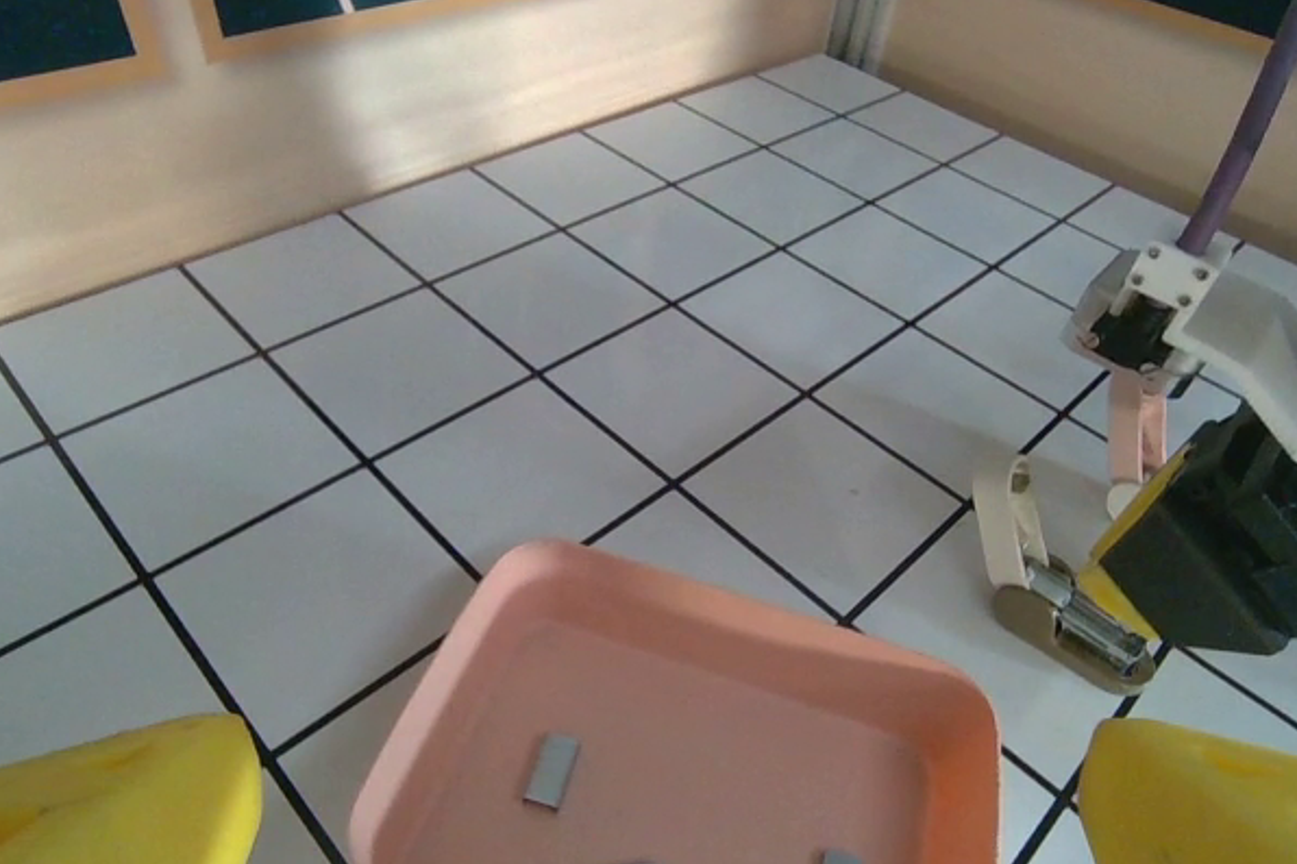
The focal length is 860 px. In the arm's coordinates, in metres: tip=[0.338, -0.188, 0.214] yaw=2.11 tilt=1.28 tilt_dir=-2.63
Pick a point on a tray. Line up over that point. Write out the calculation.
Tray: at (684, 586)
Where the gripper would land: below the image
Offset right in the image: about 0.021 m
Offset up in the image: about 0.150 m
Image right, in the arm's axes = (cos(yaw), sin(yaw)) = (cos(2.11), sin(2.11)) = (-0.513, 0.858)
Image up, in the arm's axes = (-sin(yaw), cos(yaw)) = (-0.858, -0.513)
Move = offset right * image right + offset up * image up = 0.021 * (-0.513, 0.858) + 0.150 * (-0.858, -0.513) = (-0.139, -0.059) m
Goal = tip + move = (0.338, -0.188) + (-0.139, -0.059) = (0.199, -0.247) m
Distance to move = sqrt((-0.139)^2 + (-0.059)^2) = 0.151 m
Already lined up (within 0.02 m)? 0.151 >= 0.02, so no
